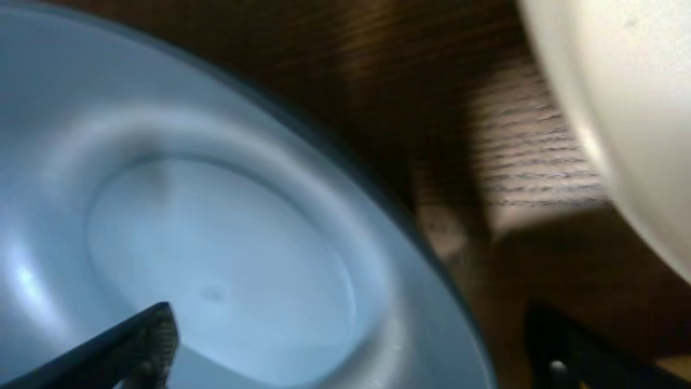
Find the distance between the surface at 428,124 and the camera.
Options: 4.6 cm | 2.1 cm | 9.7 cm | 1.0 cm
9.7 cm
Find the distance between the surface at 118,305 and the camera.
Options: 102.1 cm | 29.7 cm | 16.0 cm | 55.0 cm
16.0 cm
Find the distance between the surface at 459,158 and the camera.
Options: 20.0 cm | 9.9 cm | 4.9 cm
9.9 cm
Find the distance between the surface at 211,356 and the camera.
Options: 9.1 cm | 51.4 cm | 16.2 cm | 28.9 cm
16.2 cm
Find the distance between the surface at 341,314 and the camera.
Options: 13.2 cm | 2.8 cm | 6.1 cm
13.2 cm
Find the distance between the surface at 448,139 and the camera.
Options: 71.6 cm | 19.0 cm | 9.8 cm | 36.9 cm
9.8 cm
